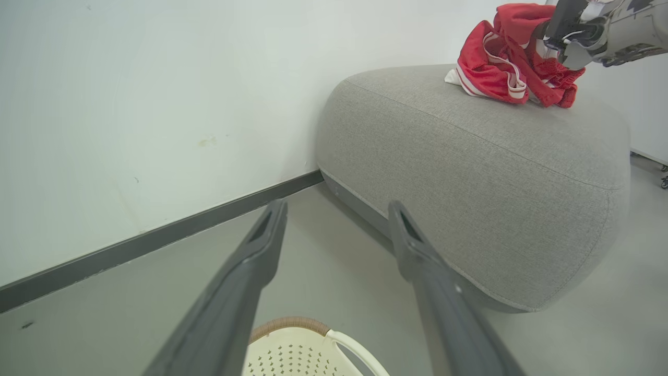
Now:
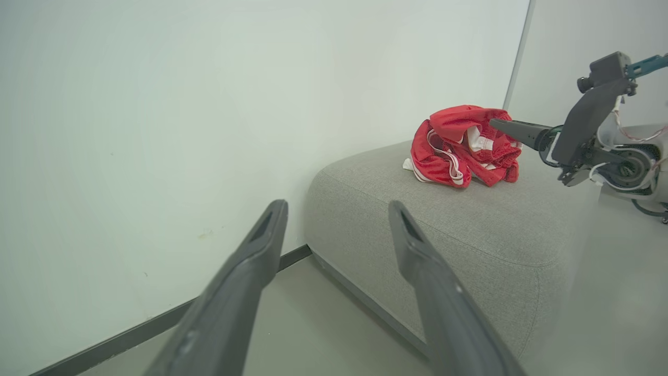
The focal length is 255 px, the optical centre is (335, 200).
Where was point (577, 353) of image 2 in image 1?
[585, 295]
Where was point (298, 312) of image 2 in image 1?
[307, 238]
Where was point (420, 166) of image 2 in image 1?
[471, 76]
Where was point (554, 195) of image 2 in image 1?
[610, 126]
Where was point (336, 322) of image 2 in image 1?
[349, 251]
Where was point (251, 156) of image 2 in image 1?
[266, 47]
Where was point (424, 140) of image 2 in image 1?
[479, 44]
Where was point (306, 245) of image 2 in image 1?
[317, 170]
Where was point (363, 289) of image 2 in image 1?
[385, 216]
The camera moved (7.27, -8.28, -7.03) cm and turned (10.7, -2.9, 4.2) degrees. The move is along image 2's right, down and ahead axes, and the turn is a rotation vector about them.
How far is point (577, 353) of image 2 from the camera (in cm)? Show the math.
Same point in image 1: (585, 295)
Lens distortion: too large to triangulate
Depth ≈ 59.2 cm
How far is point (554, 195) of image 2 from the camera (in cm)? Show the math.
Same point in image 1: (610, 126)
Lens distortion: too large to triangulate
Depth ≈ 50.9 cm
